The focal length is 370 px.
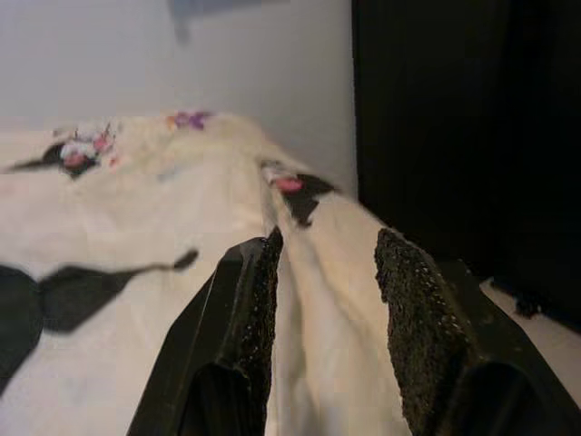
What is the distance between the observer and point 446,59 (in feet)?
2.65

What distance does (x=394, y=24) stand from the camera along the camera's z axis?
0.86m

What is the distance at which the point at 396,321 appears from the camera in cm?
9.1

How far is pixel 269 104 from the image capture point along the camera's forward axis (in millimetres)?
988

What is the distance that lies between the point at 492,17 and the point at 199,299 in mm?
919

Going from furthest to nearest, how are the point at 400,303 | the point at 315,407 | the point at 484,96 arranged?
the point at 484,96, the point at 315,407, the point at 400,303

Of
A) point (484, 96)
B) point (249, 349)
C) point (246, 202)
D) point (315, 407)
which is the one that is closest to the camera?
point (249, 349)

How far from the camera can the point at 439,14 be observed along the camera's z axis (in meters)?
0.79

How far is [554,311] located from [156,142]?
0.91 metres

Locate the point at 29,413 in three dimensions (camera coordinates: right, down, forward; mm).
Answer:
(-108, 82, 153)

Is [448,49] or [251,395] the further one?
[448,49]

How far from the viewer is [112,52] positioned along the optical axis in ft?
2.69

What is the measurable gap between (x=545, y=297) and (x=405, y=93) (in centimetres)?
56.0

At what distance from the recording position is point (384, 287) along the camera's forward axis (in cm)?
10.3

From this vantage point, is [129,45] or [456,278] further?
[129,45]

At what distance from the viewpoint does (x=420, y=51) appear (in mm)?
831

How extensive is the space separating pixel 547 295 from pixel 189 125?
0.86m

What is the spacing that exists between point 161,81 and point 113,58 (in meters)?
0.11

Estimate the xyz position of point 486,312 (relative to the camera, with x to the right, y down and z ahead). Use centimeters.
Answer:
(3.5, 1.8, 6.7)

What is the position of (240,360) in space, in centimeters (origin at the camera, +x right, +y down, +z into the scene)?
(-0.9, 2.4, 6.2)

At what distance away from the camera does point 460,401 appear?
63 millimetres

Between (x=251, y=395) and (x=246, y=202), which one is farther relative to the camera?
(x=246, y=202)

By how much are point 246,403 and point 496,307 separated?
0.05 m
